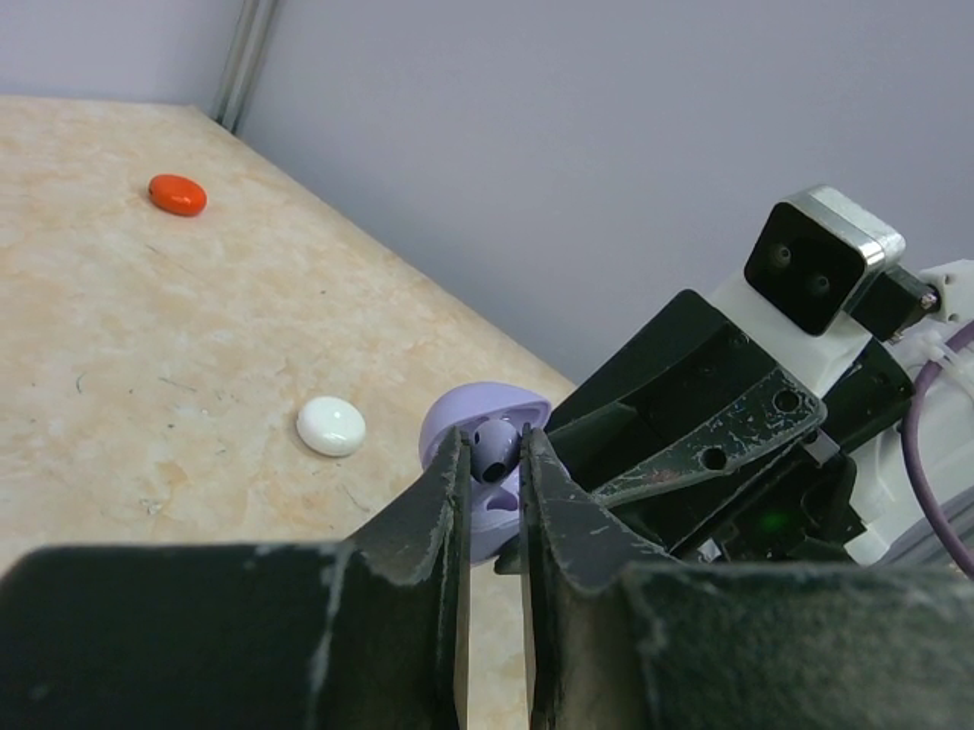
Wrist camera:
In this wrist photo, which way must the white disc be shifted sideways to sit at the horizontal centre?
right

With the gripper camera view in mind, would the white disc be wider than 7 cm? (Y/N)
N

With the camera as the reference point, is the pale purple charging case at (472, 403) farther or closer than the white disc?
closer

